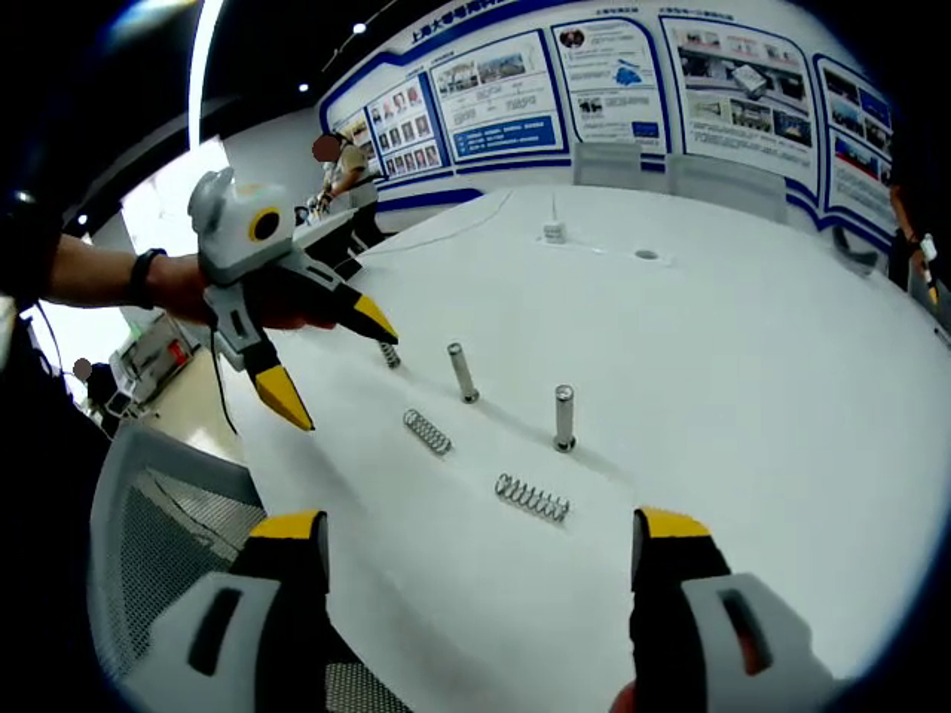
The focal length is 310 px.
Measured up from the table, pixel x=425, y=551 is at 0 centimetres.
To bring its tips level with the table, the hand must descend 8 centimetres.
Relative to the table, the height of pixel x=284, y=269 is 16 centimetres.
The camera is 20 centimetres above the table.
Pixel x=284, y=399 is 11 centimetres above the table.
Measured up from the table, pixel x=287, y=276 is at 15 centimetres.
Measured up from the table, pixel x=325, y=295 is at 13 centimetres.
